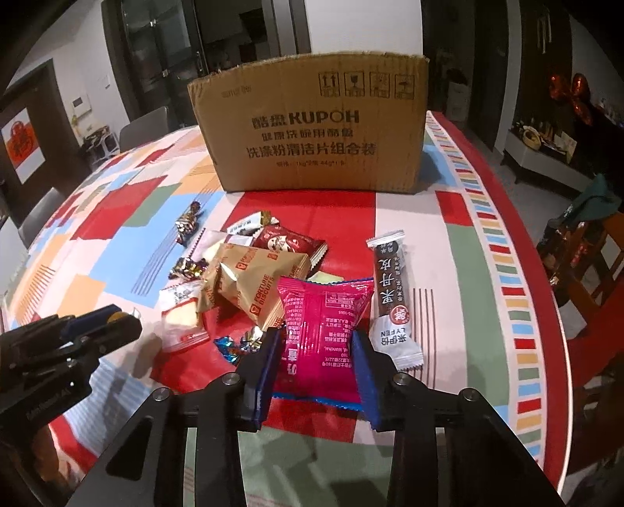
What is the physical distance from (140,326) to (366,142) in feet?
0.801

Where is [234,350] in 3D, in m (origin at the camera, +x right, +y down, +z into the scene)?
(-0.053, 0.054, 0.146)

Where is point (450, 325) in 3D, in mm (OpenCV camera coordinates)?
(96, 40, 149)

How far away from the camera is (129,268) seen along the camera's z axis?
22.4 cm

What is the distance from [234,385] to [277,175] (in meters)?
0.230

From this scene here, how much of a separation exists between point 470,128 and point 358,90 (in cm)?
341.6

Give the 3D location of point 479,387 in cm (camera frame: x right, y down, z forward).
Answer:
(10.7, 7.8, 11.7)

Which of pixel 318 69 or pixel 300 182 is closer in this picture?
pixel 318 69

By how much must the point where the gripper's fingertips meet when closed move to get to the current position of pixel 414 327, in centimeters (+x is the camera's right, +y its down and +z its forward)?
(6.7, 0.4, 2.4)

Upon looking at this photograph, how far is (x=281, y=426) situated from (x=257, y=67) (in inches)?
10.78

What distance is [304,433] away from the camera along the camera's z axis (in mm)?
118

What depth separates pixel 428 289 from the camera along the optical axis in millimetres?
170

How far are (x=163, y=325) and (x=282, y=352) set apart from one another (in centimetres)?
12.3

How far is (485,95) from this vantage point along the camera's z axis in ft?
5.730

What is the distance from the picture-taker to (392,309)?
146 millimetres

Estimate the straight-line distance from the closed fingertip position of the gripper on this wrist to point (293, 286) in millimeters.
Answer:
30

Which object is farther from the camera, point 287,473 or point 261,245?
point 261,245

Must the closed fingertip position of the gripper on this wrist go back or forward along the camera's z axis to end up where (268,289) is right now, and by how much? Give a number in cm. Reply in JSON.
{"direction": "forward", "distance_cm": 2.1}

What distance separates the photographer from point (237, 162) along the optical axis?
0.242 metres

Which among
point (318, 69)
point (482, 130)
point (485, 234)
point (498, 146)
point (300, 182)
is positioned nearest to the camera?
point (318, 69)

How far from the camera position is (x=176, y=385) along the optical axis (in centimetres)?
14.0

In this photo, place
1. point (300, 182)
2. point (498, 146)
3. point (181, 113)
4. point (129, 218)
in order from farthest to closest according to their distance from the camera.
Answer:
point (498, 146)
point (181, 113)
point (129, 218)
point (300, 182)

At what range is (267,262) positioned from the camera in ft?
0.522

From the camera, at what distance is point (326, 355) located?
0.105 m

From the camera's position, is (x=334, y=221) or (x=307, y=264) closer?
(x=307, y=264)

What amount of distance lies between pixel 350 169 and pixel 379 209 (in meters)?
0.051

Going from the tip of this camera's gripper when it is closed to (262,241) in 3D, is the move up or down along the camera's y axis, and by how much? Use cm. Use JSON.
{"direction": "up", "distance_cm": 5.9}
